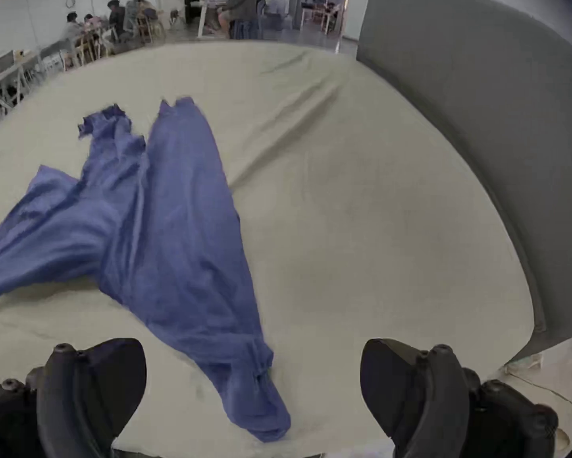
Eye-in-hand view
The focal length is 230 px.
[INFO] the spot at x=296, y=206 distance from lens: 295 mm
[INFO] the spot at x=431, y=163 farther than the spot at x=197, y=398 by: 282 mm
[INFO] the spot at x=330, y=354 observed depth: 202 mm
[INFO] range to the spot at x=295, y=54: 812 mm
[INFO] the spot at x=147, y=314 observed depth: 182 mm
